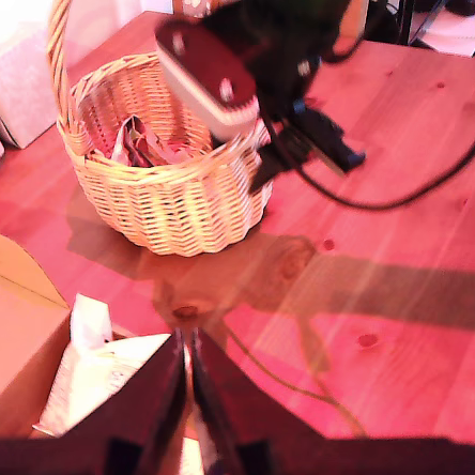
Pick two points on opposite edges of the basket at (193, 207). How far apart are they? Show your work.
True span ≈ 22.1 cm
Edges: (49, 63), (250, 227)
Apparent span = √((250 − 49)² + (227 − 63)²) = 259 px
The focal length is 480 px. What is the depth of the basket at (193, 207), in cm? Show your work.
Depth = focal length × true span ÷ apparent span = 480 × 22.1 ÷ 259 = 41.0 cm
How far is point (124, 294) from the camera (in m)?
0.47
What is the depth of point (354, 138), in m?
0.55
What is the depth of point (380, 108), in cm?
57.2
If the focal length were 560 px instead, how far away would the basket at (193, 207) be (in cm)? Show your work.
Depth = focal length × true span ÷ apparent span = 560 × 22.1 ÷ 259 = 47.8 cm
